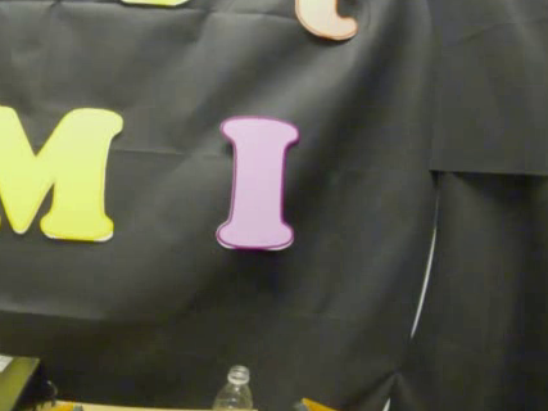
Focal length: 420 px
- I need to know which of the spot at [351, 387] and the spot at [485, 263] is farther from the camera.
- My answer is the spot at [351, 387].
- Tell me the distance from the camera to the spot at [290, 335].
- 806 millimetres.
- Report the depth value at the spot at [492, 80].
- Somewhere near 750 millimetres.
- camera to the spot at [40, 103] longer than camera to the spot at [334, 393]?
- Nope
